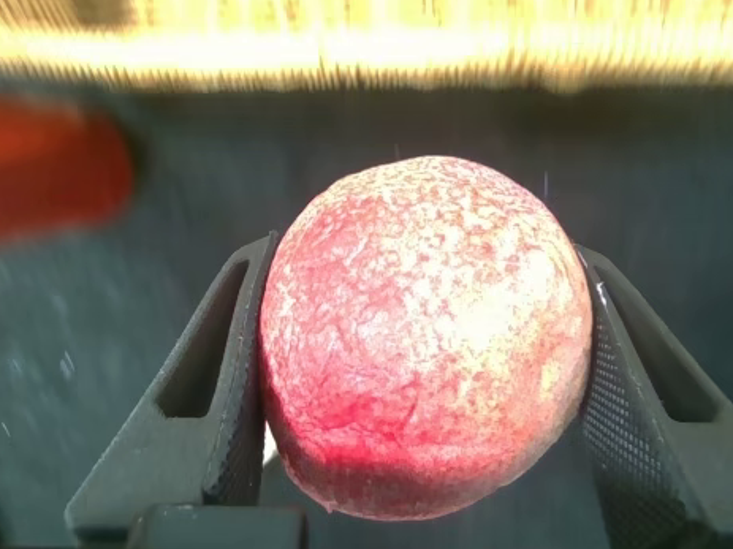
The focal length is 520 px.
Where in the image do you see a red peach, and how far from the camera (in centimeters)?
(420, 334), 8.7 centimeters

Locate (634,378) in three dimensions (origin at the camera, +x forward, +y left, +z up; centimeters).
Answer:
(9.0, -4.8, -1.9)

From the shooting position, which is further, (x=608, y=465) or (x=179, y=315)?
(x=179, y=315)

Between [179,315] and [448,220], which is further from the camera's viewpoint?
[179,315]

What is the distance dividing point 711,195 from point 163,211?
0.24 m

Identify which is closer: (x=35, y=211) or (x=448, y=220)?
(x=448, y=220)

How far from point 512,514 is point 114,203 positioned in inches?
9.58

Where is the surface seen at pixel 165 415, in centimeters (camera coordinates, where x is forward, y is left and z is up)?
(8.7, 3.4, -2.4)

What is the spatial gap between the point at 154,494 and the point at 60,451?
0.27 metres

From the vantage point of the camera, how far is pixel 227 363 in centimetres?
9.5

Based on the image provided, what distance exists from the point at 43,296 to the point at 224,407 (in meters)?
0.23

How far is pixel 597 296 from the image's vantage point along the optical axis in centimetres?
10.9

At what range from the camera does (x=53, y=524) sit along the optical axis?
311mm

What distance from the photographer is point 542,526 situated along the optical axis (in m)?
0.25

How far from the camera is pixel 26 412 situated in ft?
0.95

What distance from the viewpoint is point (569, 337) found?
0.10 metres

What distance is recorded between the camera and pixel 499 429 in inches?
3.55

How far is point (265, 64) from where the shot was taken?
0.15 metres
